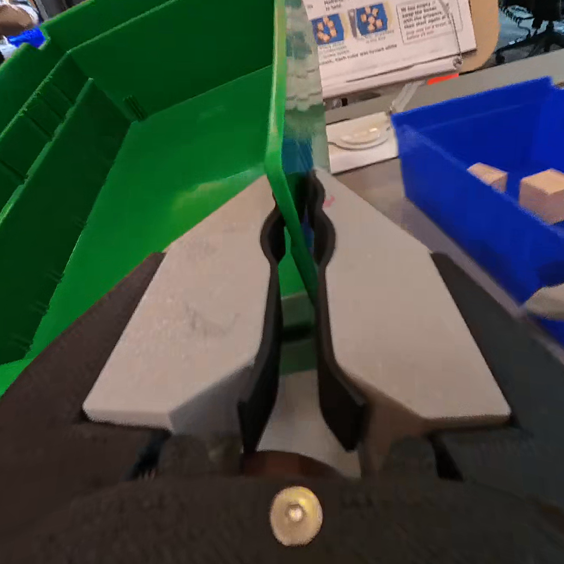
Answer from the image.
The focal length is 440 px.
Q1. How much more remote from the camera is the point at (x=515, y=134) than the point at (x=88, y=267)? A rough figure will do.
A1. 24 centimetres

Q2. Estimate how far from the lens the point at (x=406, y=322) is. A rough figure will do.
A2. 8 centimetres

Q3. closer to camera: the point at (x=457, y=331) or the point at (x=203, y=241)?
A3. the point at (x=457, y=331)

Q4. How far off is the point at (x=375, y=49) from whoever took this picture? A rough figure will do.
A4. 49 centimetres

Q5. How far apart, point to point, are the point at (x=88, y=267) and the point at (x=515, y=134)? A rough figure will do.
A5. 50 centimetres

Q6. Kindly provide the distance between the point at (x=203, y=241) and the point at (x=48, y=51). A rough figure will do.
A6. 31 centimetres

